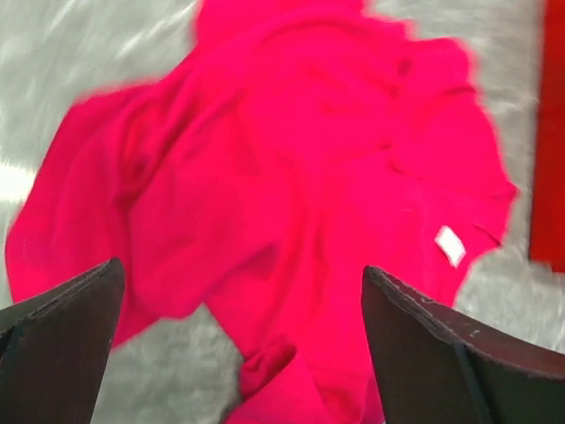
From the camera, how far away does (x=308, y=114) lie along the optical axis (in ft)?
1.292

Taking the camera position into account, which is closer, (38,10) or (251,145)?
(38,10)

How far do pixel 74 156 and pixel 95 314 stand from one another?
201mm

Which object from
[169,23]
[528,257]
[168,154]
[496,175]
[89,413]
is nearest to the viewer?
[89,413]

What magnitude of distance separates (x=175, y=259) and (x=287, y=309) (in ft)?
0.377

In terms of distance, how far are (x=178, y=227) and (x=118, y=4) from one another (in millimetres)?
174

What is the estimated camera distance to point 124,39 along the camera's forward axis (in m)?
0.316

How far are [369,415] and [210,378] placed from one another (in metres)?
0.173

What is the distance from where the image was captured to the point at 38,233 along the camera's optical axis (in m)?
0.270

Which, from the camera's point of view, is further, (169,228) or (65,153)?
(169,228)

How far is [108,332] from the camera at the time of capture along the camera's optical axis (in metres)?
0.131

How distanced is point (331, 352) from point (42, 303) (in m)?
0.332

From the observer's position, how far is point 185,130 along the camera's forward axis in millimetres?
315

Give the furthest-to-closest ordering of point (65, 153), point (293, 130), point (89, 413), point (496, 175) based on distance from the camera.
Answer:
point (496, 175) → point (293, 130) → point (65, 153) → point (89, 413)

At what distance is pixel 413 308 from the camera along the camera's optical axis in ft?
0.338

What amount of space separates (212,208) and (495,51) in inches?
18.17

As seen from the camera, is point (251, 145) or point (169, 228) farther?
point (251, 145)

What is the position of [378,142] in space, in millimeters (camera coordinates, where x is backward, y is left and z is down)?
(-442, -97, -70)

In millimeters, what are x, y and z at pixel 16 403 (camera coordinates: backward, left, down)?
(-81, 53, 38)

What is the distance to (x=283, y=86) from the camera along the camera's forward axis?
379mm

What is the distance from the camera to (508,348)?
3.14 inches

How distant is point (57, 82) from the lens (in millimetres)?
289

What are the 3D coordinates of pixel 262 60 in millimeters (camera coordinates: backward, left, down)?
(-372, 17, -131)
